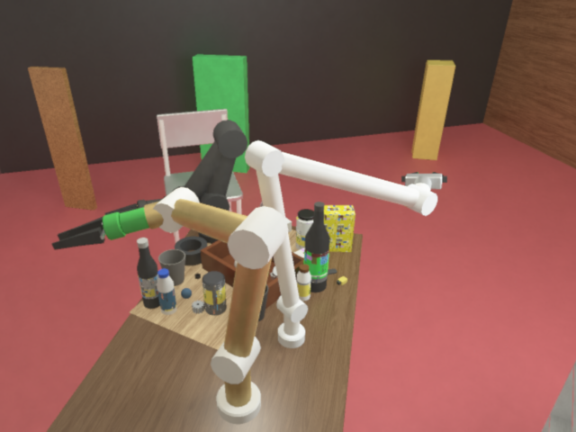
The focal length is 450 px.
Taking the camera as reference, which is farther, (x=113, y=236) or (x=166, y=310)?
(x=166, y=310)

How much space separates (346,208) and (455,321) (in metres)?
1.203

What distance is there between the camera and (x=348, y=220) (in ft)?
5.155

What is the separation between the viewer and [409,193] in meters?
1.076

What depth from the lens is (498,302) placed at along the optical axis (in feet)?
8.362

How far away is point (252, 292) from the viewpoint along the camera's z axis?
84.3 centimetres

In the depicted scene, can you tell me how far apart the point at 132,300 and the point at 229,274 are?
4.230ft

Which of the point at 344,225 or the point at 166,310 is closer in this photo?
the point at 166,310

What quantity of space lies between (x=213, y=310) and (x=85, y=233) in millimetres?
462

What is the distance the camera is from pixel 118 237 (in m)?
1.052

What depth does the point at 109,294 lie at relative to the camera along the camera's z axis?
252.2 centimetres

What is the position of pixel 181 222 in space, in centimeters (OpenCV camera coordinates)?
(-24.1, 1.5, 100.4)

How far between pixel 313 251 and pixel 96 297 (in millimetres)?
1663

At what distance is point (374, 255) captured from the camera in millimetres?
2913

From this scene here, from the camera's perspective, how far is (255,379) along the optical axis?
114.6 cm

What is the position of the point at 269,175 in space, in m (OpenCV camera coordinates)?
(-0.038, -0.083, 0.919)
